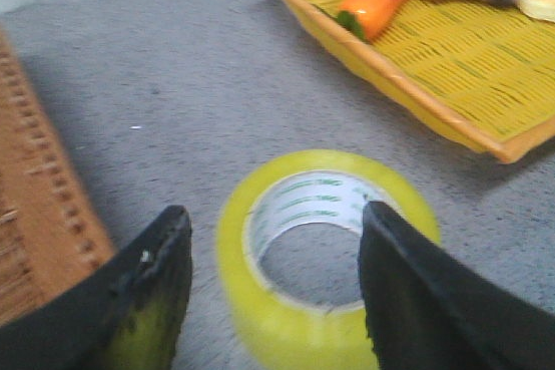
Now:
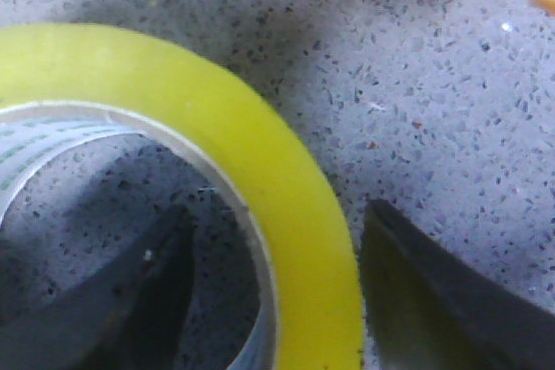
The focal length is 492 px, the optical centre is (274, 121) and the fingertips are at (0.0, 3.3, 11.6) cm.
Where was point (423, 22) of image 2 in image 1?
[467, 204]
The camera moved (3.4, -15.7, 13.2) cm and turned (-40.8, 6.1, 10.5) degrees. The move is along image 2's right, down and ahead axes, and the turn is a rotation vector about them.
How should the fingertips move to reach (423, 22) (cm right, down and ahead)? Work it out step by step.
In image 1: (467, 204)
Lens distortion: small
With the camera's turn undone = (467, 204) rotated by (40.8, -6.1, -10.5) degrees = (412, -212)
Shift in y = -212 - 22 = -234 px
Pixels from centre = -212 - 121 = -333 px
Depth = (focal length * move down - pixels from centre * move ahead) / shift = (492 * (-15.7) - (-333) * 13.2) / (-234) = (-7724.4 - (-4395.6)) / (-234) = -3328.8 / (-234) = 14.2 cm
Right of the camera = (x - centre x) * depth / focal length = (423 - 274) * 14.2 / 492 = 4.3 cm
Down from the camera = (y - centre y) * depth / focal length = (22 - 121) * 14.2 / 492 = -2.9 cm
From the fingertips = (right, down, depth) - fingertips = (4.3, -2.9, 14.2) - (0.0, 3.3, 11.6) = (4.3, -6.2, 2.6) cm
Would the fingertips close on that exact spot? no
